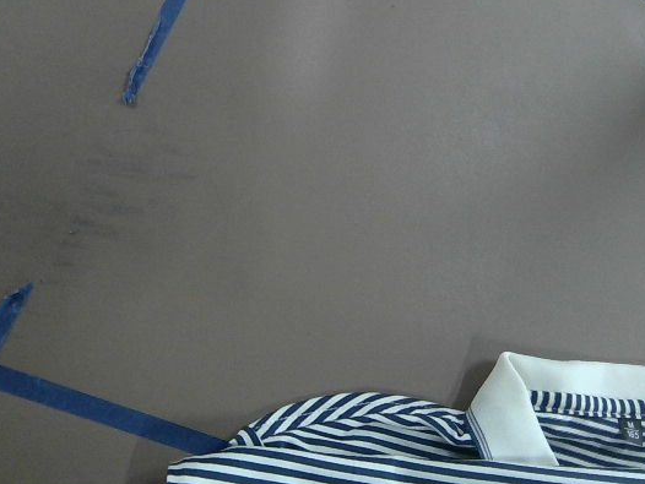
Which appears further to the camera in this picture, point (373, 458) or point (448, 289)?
point (448, 289)

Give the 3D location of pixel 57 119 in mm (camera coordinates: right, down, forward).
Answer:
(-135, -62, 289)

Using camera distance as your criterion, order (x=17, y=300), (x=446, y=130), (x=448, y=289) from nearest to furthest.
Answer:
(x=17, y=300), (x=448, y=289), (x=446, y=130)

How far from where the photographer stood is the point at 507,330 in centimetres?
32.6

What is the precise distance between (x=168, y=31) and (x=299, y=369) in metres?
0.200

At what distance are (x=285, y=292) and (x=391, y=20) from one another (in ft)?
0.634

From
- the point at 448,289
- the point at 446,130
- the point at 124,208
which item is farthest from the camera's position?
the point at 446,130

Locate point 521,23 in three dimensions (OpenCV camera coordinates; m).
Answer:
(0.140, -0.153, 0.395)

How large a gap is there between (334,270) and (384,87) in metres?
0.122

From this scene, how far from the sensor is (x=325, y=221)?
1.030 ft

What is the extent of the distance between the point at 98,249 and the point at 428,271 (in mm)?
175

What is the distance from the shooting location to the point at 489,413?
0.967 feet

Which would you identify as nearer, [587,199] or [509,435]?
[509,435]

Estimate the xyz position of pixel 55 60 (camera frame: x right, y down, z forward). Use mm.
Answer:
(-140, -95, 297)

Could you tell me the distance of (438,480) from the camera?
27.8 cm

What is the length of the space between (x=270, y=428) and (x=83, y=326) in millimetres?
99

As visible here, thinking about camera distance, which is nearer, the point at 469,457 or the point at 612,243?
the point at 469,457

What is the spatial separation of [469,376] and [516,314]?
1.90 inches

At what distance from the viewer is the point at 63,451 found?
251mm

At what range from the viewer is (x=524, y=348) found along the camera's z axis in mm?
326

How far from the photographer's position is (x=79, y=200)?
28.1 cm

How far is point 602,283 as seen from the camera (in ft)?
1.155

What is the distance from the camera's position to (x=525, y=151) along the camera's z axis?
0.365 m
